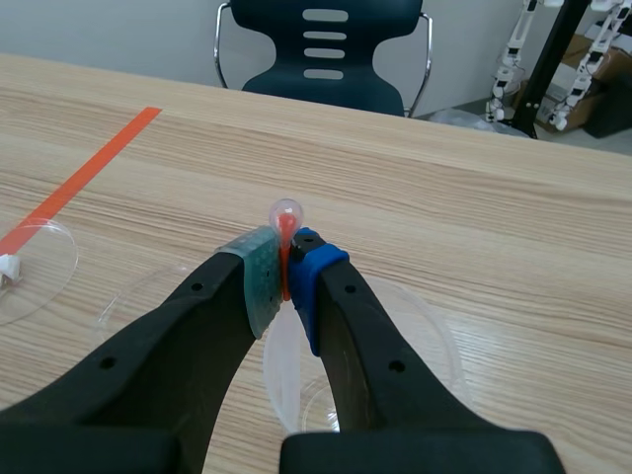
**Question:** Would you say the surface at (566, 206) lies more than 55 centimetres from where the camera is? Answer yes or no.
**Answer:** No.

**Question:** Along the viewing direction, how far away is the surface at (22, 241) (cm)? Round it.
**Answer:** Roughly 30 centimetres.

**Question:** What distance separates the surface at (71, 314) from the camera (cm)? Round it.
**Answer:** Around 26 centimetres.

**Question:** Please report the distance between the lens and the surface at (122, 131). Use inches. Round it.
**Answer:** That's 16 inches.

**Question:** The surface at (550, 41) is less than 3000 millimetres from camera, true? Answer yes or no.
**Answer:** Yes.

